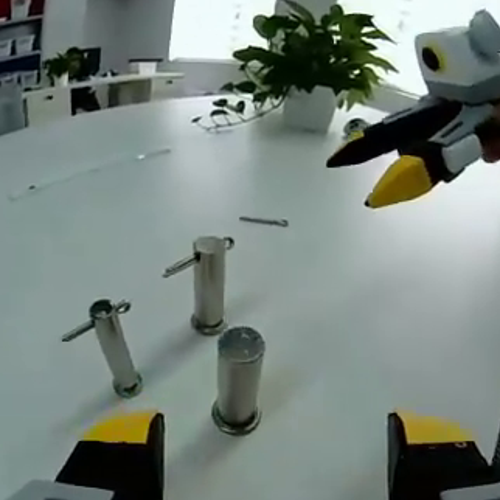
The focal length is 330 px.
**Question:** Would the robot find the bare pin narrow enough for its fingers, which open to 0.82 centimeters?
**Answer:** No.

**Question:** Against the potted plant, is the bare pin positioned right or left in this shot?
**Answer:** Left.

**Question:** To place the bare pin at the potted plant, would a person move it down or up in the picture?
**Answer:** Up.

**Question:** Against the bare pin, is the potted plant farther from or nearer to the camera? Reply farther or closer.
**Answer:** Farther.

